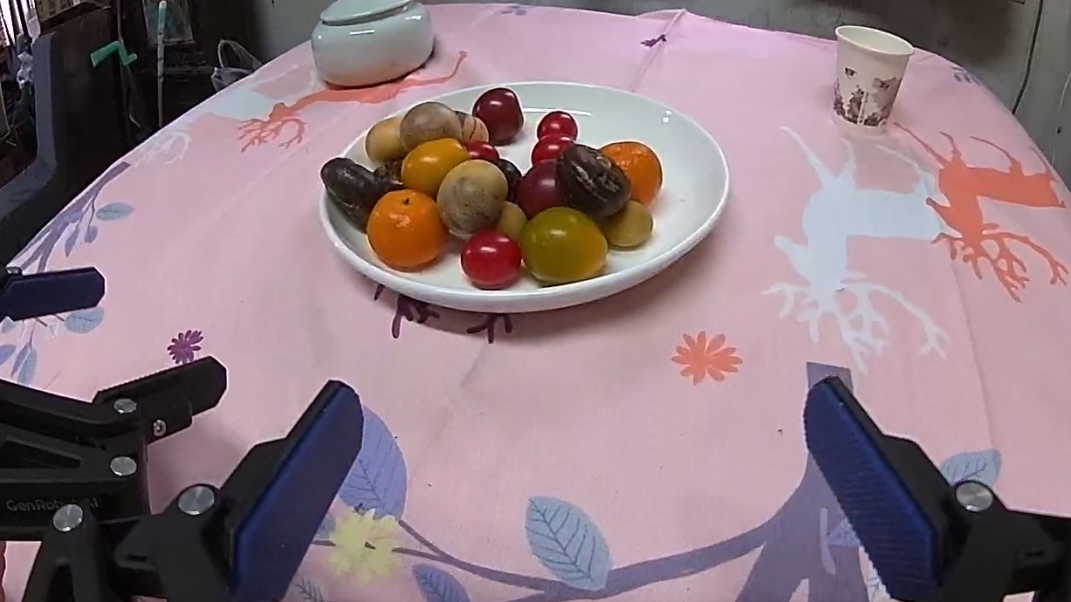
Of the two objects, the round brown fruit at pixel x=474, y=188 and the paper cup, the one with the shorter real length is the round brown fruit.
The direction the paper cup must move sideways to be horizontally centred in the image is left.
The paper cup, compared to the red tomato at pixel x=489, y=259, appears on the right side in the image.
For the red tomato at pixel x=489, y=259 versus the paper cup in the camera frame, the vertical direction is down.
To reach the paper cup, the dark brown fruit at pixel x=595, y=185 would have to move horizontally in the image, toward the right.
The white plate at pixel x=692, y=196 is offset from the dark brown fruit at pixel x=595, y=185, in the camera's directions, by 6 centimeters right, 0 centimeters down and 7 centimeters forward.
